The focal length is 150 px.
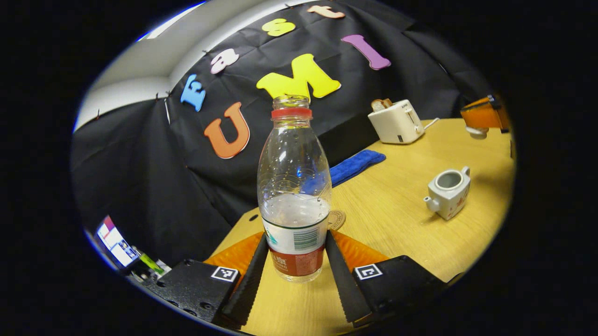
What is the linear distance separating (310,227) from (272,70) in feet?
2.523

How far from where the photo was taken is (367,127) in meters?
0.577

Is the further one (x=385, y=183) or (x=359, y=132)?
(x=359, y=132)

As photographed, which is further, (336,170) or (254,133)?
(254,133)

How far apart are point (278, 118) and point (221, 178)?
78.1 cm

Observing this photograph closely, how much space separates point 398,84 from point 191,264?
86.5cm

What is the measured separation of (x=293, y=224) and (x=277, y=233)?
0.056ft

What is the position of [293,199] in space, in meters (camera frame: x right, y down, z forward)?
(-0.003, 0.022, 0.099)

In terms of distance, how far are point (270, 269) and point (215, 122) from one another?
0.830 meters

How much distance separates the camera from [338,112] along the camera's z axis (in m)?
0.565

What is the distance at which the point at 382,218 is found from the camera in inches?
9.04

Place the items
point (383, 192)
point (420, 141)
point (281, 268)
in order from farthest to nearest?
1. point (420, 141)
2. point (383, 192)
3. point (281, 268)

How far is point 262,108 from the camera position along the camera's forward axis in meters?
0.632

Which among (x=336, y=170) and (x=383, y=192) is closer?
(x=383, y=192)

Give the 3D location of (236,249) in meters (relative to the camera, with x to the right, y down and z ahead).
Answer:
(-0.051, 0.074, 0.101)

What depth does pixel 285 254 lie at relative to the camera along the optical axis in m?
0.110

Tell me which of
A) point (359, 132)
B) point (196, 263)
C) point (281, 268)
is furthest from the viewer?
point (359, 132)

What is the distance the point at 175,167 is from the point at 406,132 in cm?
112.6

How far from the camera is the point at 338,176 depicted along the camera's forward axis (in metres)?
0.492

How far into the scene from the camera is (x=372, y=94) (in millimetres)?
516

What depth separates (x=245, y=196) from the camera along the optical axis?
0.792 meters

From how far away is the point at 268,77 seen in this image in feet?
1.878

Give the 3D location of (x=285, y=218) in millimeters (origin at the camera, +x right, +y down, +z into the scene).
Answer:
(-9, 38, 100)
